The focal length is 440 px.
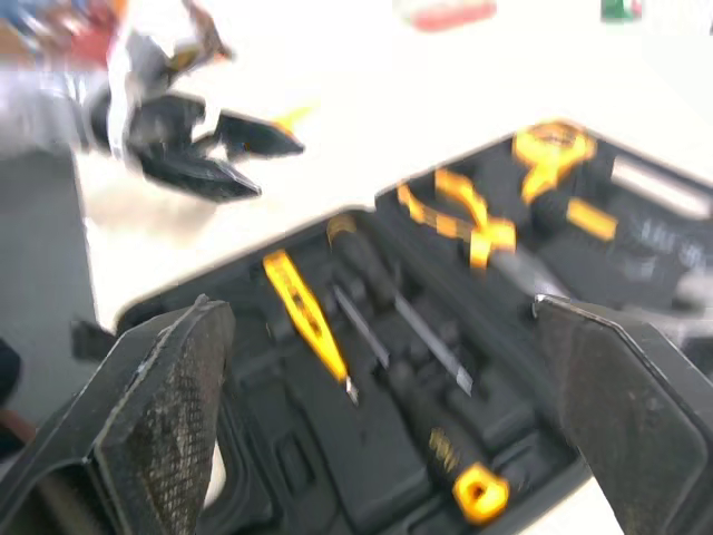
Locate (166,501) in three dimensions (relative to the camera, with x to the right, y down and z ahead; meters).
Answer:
(-0.027, 0.034, 0.064)

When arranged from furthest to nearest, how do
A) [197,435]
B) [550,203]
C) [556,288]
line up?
[550,203] → [556,288] → [197,435]

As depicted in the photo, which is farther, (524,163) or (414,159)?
(414,159)

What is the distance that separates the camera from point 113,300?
34.0 centimetres

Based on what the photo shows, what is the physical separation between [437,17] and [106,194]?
52.9cm

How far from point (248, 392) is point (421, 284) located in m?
0.120

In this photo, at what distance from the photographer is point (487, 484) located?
0.609 feet

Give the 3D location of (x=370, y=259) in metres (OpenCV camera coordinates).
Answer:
(0.011, -0.006, 0.294)

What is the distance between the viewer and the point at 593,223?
0.276 m

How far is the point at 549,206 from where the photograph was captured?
0.977ft

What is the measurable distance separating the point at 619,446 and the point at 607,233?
0.775ft

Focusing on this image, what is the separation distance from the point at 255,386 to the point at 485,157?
24.9 cm

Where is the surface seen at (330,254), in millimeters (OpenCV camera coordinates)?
(-17, -9, 317)

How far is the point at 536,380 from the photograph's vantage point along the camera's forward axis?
0.700ft

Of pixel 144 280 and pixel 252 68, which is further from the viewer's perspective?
pixel 252 68

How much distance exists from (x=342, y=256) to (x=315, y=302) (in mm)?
41

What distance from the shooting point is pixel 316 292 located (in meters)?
0.290

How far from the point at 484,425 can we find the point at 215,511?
0.130 m

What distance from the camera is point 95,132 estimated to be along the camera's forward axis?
33.3cm

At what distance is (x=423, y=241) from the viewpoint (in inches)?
11.70

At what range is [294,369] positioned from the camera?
250mm

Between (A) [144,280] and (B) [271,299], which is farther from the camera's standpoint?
(A) [144,280]

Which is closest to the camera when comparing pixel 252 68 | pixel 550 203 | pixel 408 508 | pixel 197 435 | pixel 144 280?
pixel 197 435
